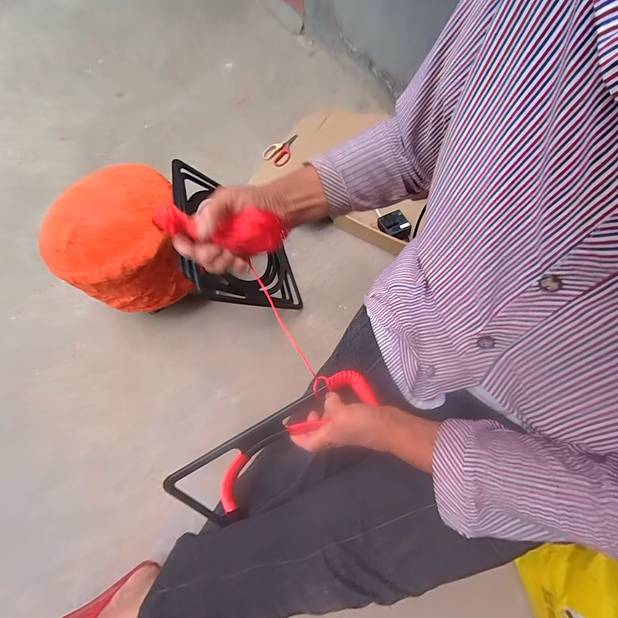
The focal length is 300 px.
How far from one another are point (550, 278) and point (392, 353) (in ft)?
0.67

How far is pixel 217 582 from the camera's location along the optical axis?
431mm

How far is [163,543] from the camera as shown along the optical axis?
2.170 ft

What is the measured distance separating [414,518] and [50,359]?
96.4cm

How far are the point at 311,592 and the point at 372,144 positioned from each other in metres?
0.54

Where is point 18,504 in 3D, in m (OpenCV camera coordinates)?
(-0.678, 0.457, 0.708)

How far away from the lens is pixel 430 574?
1.121 ft

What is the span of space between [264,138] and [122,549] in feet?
4.01

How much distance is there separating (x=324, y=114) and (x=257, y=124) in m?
0.24

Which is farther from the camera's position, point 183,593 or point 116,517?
point 116,517

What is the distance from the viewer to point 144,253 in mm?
608

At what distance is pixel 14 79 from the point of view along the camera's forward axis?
118.9 cm

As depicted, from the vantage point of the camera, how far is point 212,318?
2.771 ft

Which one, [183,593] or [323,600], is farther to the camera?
[183,593]

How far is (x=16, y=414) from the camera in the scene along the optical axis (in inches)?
30.62

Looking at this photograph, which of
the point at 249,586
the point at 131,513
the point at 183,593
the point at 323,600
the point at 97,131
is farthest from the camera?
the point at 97,131

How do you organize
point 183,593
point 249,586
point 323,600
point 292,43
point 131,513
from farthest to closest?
1. point 292,43
2. point 131,513
3. point 183,593
4. point 249,586
5. point 323,600

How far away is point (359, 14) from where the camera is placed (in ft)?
3.11

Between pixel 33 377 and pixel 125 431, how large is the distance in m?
0.31

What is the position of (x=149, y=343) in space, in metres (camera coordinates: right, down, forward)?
(-0.440, 0.094, 0.837)

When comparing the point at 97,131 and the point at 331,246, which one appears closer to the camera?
the point at 331,246

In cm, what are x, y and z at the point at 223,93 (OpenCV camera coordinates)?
(-31.9, -80.1, 112.8)

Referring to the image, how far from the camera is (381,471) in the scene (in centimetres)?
39.7
